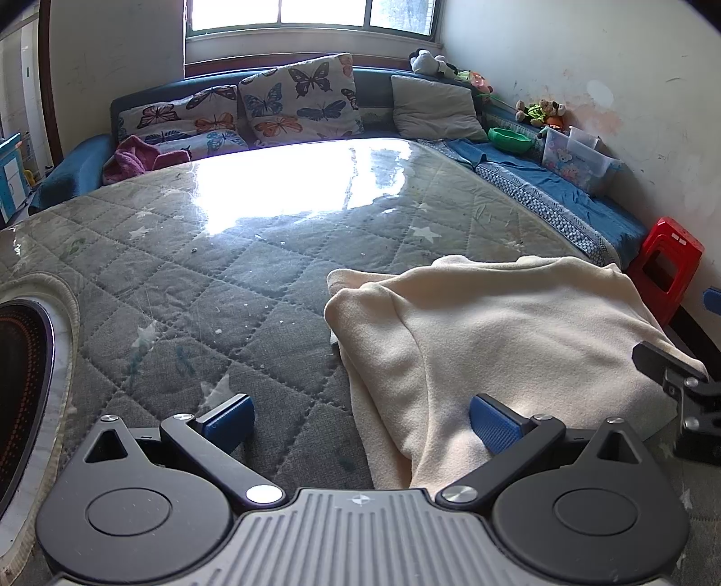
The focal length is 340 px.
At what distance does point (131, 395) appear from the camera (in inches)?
5.69

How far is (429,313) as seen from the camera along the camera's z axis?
6.96 inches

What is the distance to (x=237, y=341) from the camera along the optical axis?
18.1 centimetres

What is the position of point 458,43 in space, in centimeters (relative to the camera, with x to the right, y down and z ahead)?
(78.4, -223.3, 196.5)

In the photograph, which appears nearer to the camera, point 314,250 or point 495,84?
point 314,250

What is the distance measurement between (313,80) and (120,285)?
5.374 ft

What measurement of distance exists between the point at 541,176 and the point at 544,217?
0.40 meters

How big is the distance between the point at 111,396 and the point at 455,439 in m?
0.17

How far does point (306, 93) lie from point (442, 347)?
1692mm

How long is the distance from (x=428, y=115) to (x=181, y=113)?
1345 mm

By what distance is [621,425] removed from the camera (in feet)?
0.25

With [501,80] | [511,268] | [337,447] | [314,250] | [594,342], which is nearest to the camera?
[337,447]

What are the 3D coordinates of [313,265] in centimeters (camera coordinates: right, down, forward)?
(-3.6, -3.8, 24.1)

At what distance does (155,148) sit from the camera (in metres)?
1.04

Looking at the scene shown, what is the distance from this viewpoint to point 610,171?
4.063 feet

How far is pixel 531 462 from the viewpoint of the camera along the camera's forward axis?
0.07m

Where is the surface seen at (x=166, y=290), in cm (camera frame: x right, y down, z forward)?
(-14.0, -2.0, 20.9)

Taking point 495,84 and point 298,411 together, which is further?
point 495,84

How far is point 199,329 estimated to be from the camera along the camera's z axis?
18.4 cm

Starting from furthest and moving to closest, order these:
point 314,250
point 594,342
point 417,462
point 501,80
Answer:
point 501,80
point 314,250
point 594,342
point 417,462

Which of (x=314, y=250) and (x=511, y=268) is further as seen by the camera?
(x=314, y=250)

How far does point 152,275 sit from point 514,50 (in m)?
2.57

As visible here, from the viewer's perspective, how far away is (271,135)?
4.582ft
